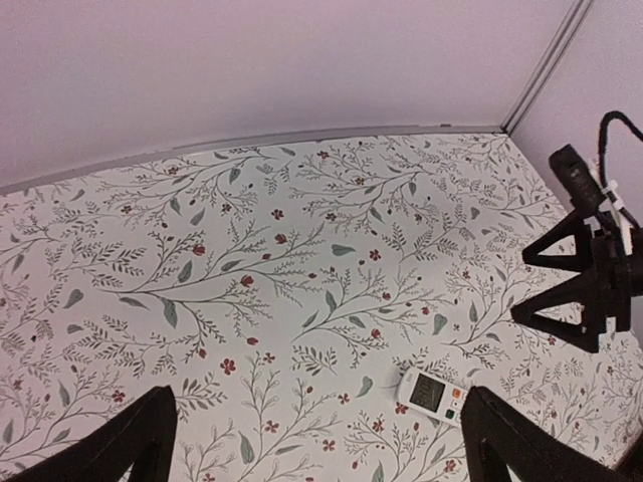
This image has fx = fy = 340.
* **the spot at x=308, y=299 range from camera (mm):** 403
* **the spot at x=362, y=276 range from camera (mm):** 433
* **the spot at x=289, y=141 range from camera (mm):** 552
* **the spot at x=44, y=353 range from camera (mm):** 294
